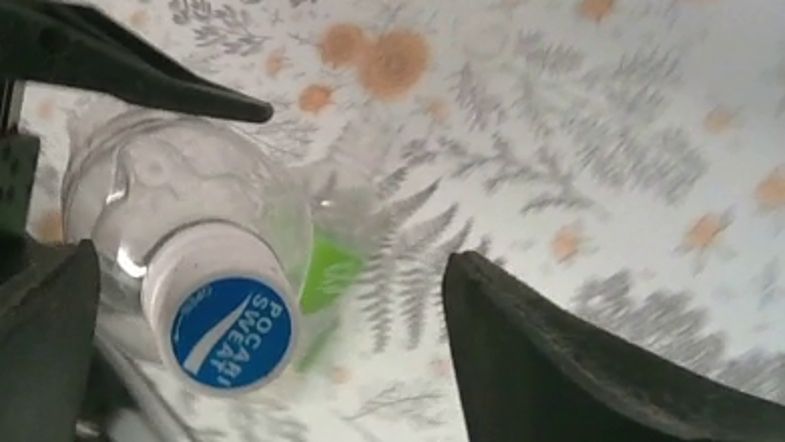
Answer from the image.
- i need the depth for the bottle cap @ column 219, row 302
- It's about 15.3 centimeters away.
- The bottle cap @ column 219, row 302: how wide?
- Roughly 2.8 centimeters.
